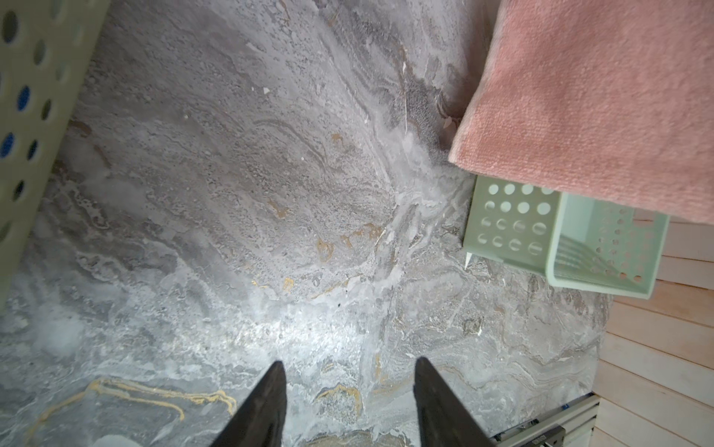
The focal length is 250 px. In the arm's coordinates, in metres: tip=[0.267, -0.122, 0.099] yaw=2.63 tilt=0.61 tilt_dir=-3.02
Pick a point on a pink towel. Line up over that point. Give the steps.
Pink towel: at (588, 117)
Going straight down, the gripper lands at: (282, 295)
Error right in the picture ≈ 0.182 m
Error up in the picture ≈ 0.111 m
Picture right, in the arm's axes = (cos(yaw), sin(yaw)) = (cos(2.63), sin(2.63)) = (-0.872, 0.490)
Picture up, in the arm's axes = (-sin(yaw), cos(yaw)) = (-0.490, -0.872)
Move = error right × picture right + error up × picture up = 0.182 × (-0.872, 0.490) + 0.111 × (-0.490, -0.872) = (-0.213, -0.008) m
Goal = tip + move = (0.267, -0.122) + (-0.213, -0.008) = (0.054, -0.130) m
Distance to move = √((-0.213)² + (-0.008)²) = 0.213 m
Lined up to begin with (within 0.02 m)? 0.213 ≥ 0.02, so no
